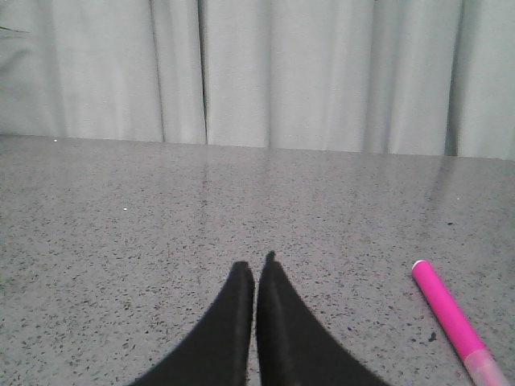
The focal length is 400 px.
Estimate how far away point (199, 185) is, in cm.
48.3
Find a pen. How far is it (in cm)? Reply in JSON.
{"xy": [479, 363], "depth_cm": 21.6}
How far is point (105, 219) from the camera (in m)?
0.39
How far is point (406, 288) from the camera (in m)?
0.30
